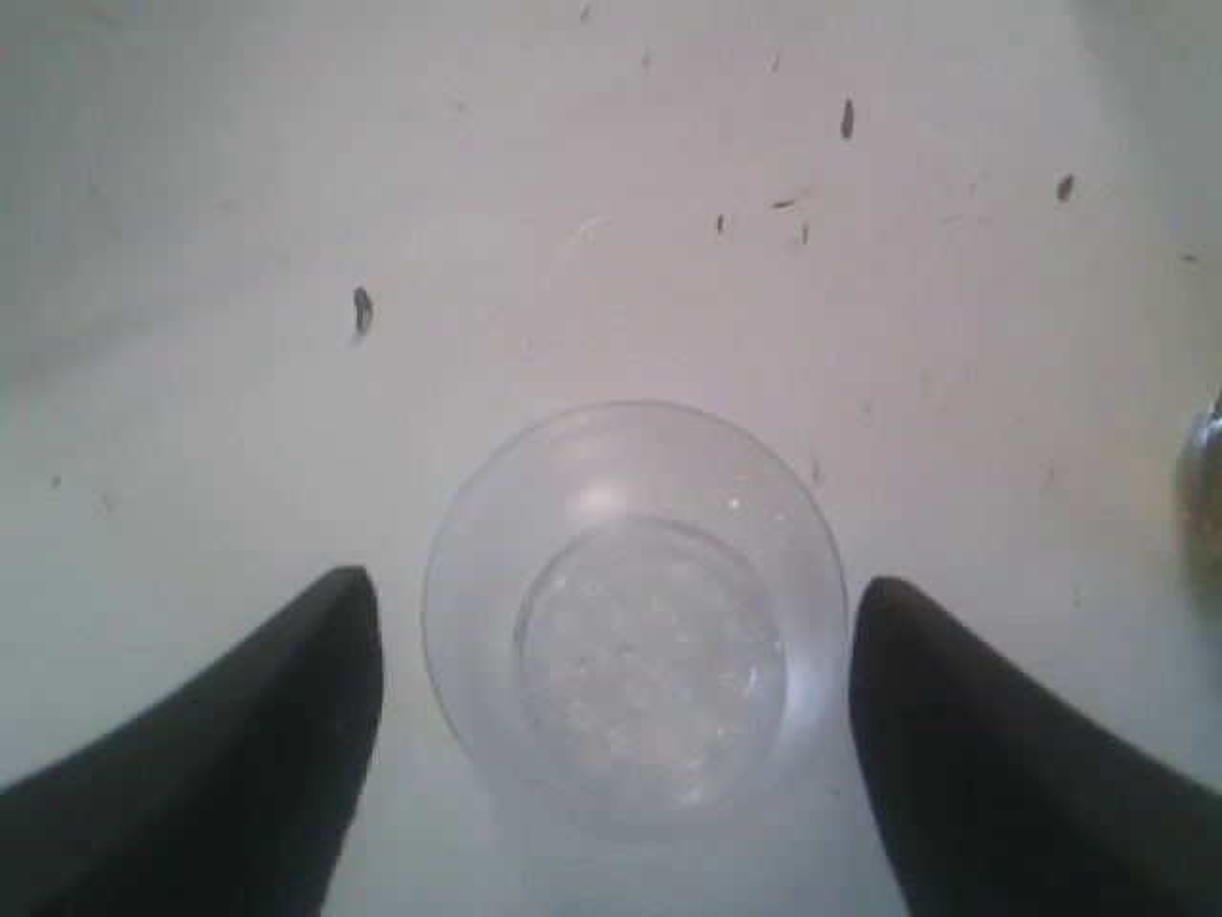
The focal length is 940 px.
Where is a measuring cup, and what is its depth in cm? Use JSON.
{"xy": [632, 614], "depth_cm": 20.7}
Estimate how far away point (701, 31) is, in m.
0.215
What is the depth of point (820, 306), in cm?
21.2
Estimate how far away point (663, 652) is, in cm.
20.7
